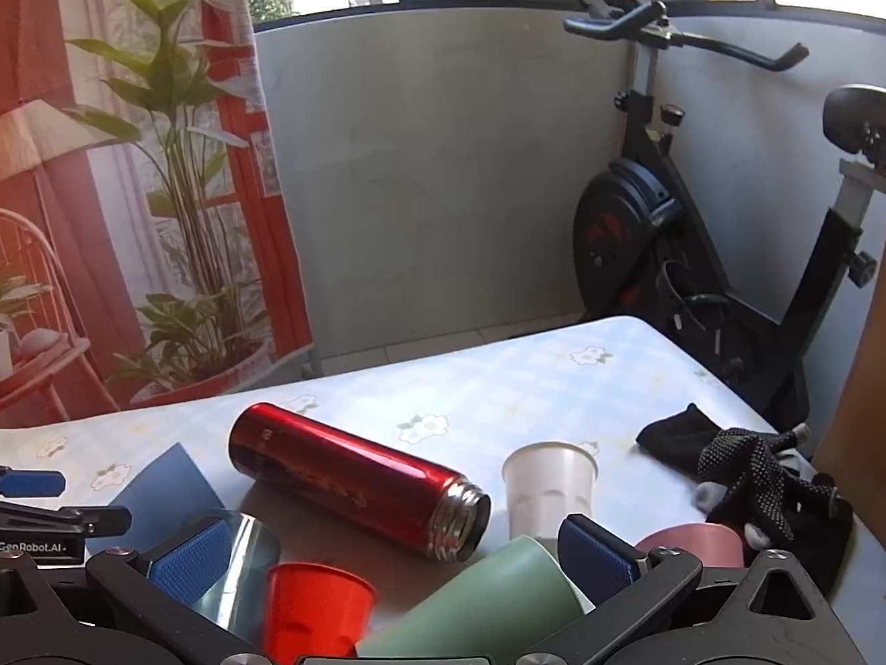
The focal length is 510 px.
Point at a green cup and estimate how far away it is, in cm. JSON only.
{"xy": [509, 600], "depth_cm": 21.8}
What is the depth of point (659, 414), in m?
0.409
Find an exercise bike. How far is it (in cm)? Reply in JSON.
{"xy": [647, 260], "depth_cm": 99.6}
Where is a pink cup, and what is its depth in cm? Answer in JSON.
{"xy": [718, 546], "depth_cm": 21.5}
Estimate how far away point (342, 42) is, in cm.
104.0
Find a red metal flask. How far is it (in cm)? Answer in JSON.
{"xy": [419, 503], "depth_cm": 29.7}
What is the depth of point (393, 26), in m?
1.033
